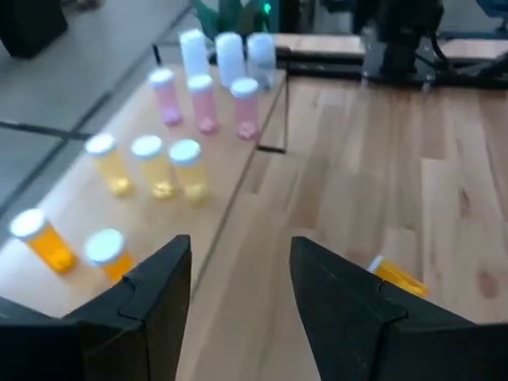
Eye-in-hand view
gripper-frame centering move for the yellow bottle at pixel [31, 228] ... left: 14.7 cm / down: 5.5 cm
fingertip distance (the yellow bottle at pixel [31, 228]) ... 20.5 cm
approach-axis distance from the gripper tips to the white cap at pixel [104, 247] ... 10.9 cm
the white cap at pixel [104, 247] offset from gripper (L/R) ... left: 8.6 cm
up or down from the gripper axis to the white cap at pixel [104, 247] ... down
